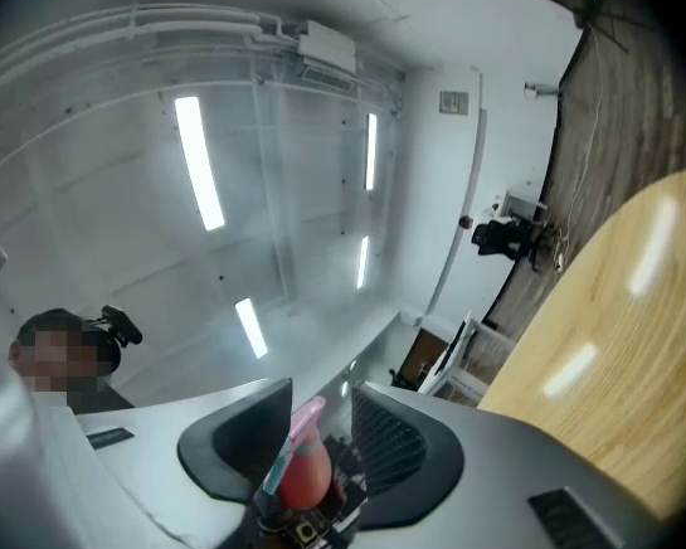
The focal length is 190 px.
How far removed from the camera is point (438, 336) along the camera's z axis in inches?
218.35

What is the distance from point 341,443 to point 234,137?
8.110 metres

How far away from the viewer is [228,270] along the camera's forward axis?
2.859 meters

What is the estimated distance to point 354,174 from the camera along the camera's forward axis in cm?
393.1

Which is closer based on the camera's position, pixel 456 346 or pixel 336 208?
pixel 456 346

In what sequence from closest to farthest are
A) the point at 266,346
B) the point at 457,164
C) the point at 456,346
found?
the point at 456,346, the point at 266,346, the point at 457,164

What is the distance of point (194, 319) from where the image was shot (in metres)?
2.631

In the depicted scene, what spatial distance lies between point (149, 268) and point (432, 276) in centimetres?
602.6

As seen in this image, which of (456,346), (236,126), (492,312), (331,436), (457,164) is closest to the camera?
(456,346)

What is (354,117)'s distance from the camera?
11.137 feet

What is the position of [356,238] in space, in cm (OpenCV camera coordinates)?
(34.3, -87.5, 463.2)

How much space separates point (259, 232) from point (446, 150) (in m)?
4.183

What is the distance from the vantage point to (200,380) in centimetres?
301.7

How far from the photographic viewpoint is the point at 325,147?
3239 mm

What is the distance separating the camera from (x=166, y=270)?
2.068m

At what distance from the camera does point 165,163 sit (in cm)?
159.2

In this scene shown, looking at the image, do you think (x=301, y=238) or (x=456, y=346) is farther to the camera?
(x=301, y=238)

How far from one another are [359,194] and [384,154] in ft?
3.946

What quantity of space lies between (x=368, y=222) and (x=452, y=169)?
7.493 feet

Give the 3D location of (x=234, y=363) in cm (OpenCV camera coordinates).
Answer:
(-238.1, 198.8, 356.9)

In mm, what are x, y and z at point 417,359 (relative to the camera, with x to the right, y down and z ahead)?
(2643, 2918, 6167)

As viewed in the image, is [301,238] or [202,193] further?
[301,238]

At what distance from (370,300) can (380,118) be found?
16.687ft
